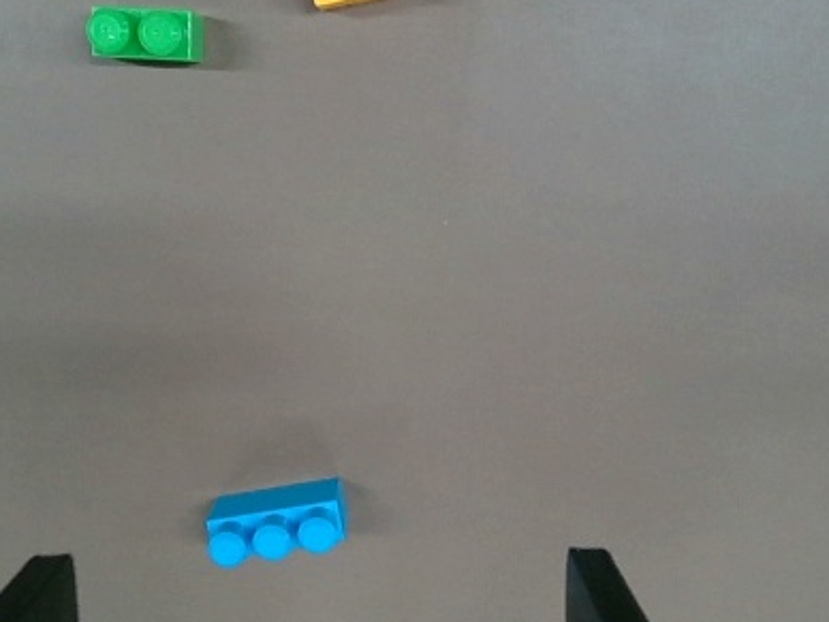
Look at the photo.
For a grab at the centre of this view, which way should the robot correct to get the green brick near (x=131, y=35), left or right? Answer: Left.
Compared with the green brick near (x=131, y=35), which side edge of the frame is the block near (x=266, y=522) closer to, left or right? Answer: Right.
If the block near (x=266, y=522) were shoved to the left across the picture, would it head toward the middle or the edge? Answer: The edge.
